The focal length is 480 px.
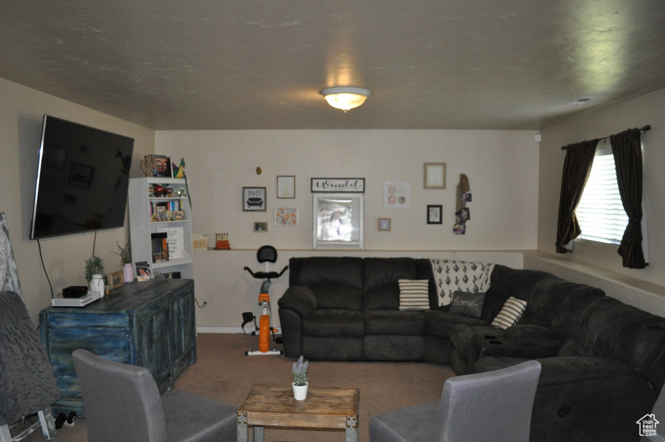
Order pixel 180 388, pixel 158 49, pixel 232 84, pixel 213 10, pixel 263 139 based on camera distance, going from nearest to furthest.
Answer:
1. pixel 213 10
2. pixel 158 49
3. pixel 232 84
4. pixel 180 388
5. pixel 263 139

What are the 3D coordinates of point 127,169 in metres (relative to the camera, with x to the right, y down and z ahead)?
(-2.10, -0.52, 4.92)

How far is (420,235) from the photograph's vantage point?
6.30 meters

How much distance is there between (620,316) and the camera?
132 inches

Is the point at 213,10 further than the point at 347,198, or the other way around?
the point at 347,198

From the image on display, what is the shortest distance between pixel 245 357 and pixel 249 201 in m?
2.05

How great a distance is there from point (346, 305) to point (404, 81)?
283cm

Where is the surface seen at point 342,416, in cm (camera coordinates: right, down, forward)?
(6, 110, 272)

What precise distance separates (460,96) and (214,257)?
11.8ft

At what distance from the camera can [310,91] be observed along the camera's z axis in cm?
393

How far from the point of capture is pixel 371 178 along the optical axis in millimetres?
6262

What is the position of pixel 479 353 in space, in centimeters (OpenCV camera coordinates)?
(116, 104, 379)

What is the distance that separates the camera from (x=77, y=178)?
401cm

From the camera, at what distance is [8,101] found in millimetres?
3514

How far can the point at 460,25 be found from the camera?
2385 mm

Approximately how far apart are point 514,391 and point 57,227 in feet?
11.7

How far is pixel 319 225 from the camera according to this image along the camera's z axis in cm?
626

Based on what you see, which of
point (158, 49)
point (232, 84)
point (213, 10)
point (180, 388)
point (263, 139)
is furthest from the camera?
point (263, 139)

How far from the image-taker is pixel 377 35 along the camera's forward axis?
252 centimetres

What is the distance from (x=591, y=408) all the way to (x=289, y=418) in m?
1.92

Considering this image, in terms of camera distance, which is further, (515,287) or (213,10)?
(515,287)

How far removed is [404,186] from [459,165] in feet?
2.46

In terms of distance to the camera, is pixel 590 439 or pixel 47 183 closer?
pixel 590 439
